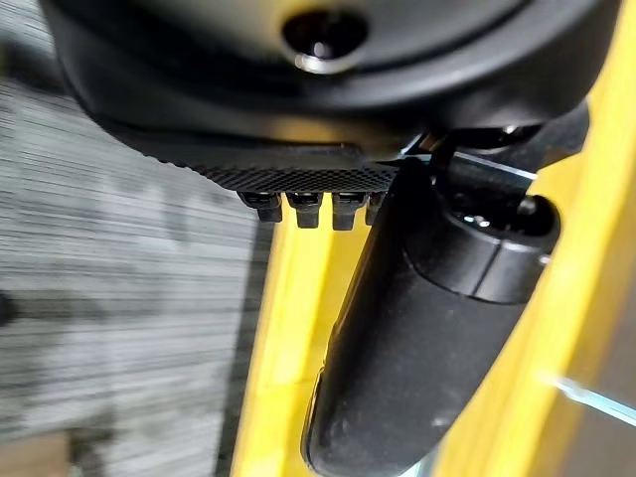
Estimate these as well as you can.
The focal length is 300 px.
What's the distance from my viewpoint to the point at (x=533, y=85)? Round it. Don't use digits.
Four centimetres

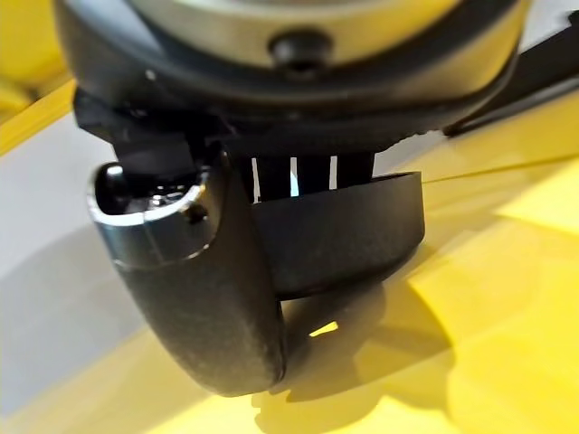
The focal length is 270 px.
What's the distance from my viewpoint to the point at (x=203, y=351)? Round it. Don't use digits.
Seven centimetres

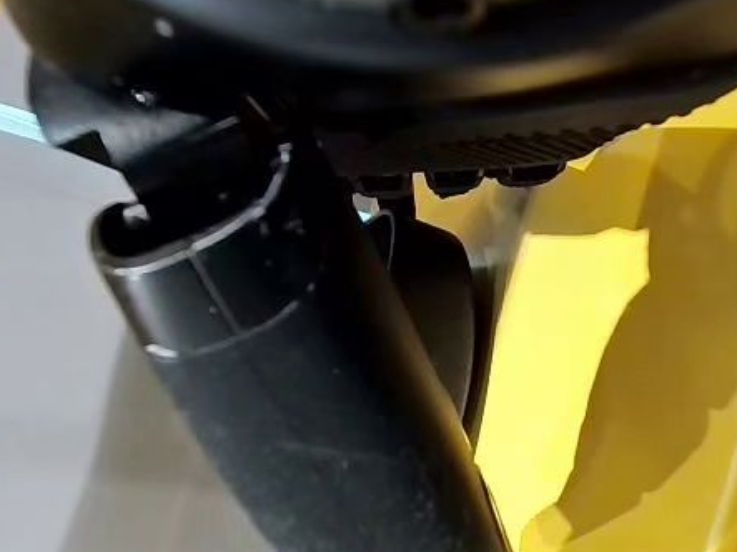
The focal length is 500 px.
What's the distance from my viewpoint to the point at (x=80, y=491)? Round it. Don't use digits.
Sixty centimetres

